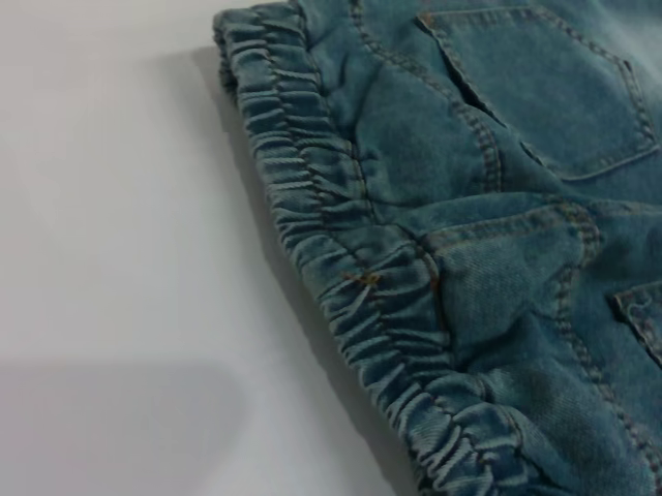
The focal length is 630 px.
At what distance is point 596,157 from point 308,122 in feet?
0.61

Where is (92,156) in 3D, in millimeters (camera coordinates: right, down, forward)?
(-102, -41, 279)

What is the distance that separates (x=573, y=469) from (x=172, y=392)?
0.15 meters

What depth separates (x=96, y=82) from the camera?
300mm

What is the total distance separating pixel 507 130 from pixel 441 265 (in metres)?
0.10

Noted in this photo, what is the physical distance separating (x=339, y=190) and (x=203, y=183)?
6.4cm

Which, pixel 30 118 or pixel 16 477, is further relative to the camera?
pixel 30 118

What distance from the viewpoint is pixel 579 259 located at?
0.31 metres

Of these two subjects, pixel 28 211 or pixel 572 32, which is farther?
pixel 572 32

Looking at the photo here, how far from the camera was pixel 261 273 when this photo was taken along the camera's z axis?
0.28 m

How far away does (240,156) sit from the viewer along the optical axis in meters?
0.31

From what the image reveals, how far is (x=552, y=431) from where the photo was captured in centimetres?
24.6

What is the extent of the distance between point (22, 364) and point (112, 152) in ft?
0.34

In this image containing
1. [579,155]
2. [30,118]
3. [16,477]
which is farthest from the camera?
[579,155]

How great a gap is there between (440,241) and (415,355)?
0.183 feet

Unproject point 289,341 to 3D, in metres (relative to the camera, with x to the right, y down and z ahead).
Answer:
(-0.015, 0.039, 0.265)

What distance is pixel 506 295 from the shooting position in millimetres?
281

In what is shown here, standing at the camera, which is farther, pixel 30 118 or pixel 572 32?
pixel 572 32

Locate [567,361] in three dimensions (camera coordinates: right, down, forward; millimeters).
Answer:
(104, 48, 274)

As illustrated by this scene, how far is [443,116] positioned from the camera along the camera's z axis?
322mm

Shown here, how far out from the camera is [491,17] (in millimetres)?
421

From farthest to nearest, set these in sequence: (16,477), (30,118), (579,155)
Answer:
1. (579,155)
2. (30,118)
3. (16,477)

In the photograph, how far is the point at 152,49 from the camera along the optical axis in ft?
1.06
